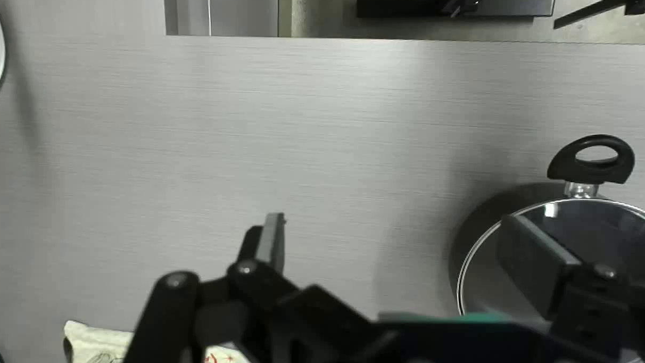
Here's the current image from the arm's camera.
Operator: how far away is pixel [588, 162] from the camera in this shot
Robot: 0.444 m
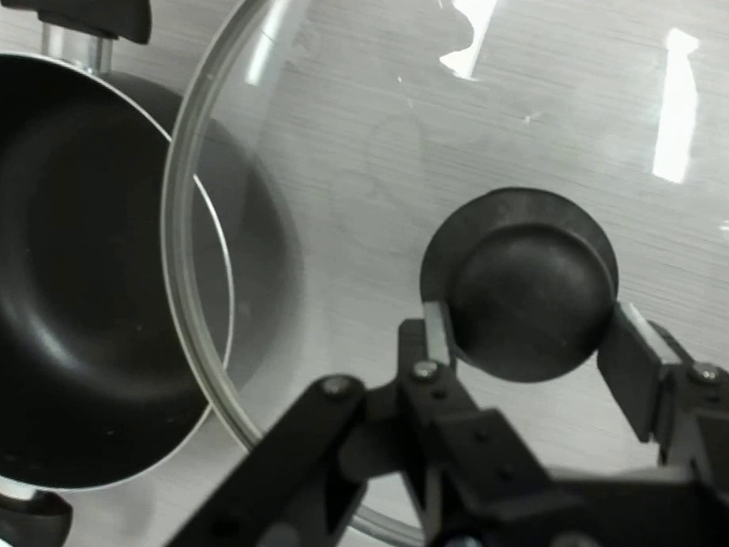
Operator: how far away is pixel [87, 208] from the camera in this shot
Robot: 0.437 m
